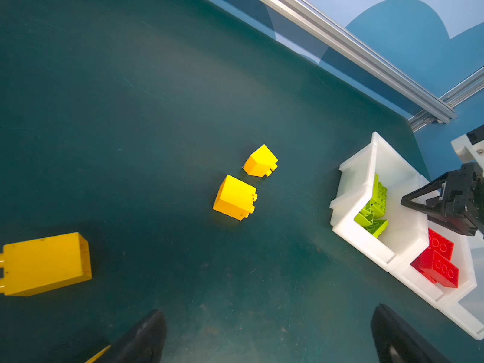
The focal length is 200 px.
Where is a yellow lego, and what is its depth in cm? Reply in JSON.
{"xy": [261, 163], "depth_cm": 26.5}
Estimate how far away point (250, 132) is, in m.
0.32
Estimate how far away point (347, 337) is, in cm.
27.1
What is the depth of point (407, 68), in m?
0.52
